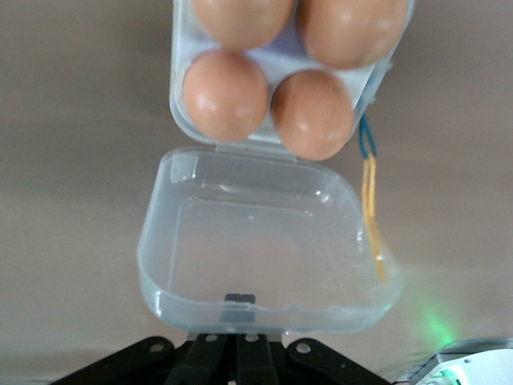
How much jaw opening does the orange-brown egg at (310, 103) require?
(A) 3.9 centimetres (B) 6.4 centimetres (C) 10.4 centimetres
A
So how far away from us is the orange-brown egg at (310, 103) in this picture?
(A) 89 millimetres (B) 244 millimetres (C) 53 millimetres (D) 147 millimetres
D
